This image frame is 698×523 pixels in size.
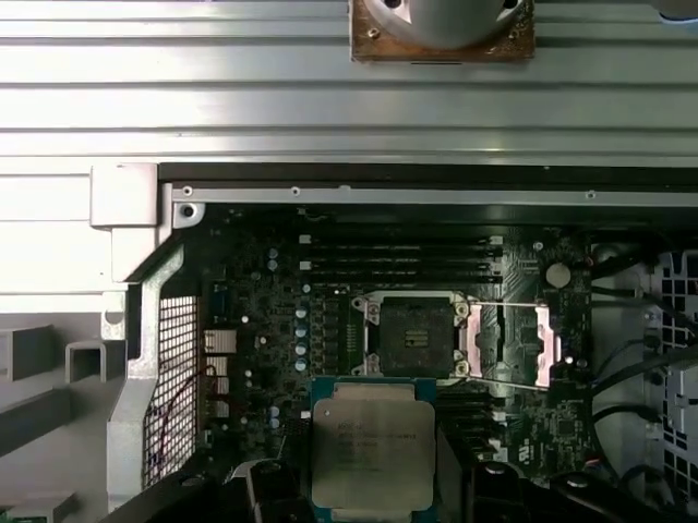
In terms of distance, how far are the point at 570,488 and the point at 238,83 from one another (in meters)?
0.374

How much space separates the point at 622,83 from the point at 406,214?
255 millimetres

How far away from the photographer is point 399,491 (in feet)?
0.487

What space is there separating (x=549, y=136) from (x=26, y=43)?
463 millimetres

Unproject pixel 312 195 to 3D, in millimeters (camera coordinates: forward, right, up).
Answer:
(200, -16, 32)

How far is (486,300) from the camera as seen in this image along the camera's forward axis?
345mm

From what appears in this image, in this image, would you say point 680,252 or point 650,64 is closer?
point 680,252

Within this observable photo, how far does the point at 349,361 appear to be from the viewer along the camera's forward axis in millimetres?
345

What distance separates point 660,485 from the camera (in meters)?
0.350

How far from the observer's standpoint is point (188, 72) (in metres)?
0.374

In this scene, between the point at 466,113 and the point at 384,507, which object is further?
the point at 466,113

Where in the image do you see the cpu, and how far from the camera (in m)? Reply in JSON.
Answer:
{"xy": [372, 447], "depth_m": 0.150}

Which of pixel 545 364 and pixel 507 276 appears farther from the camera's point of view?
pixel 507 276

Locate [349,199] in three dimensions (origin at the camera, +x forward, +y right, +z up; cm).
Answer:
(20.0, 0.1, 3.0)

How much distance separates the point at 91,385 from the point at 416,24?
0.397 metres

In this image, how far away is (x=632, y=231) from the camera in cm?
36.2

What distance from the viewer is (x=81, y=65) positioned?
1.225 ft

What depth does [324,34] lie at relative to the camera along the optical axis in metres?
0.376
